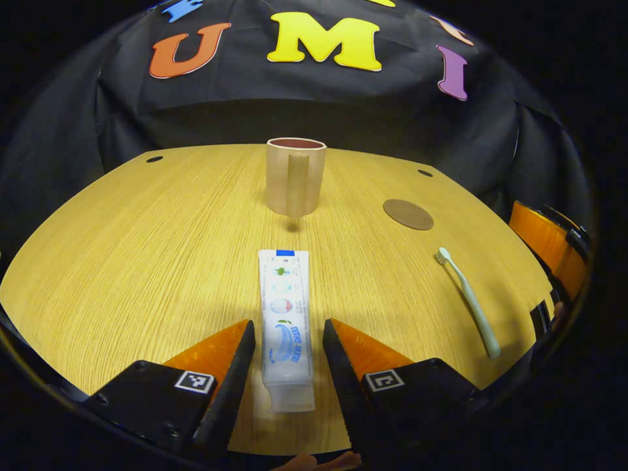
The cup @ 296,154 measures 0.066 metres across.
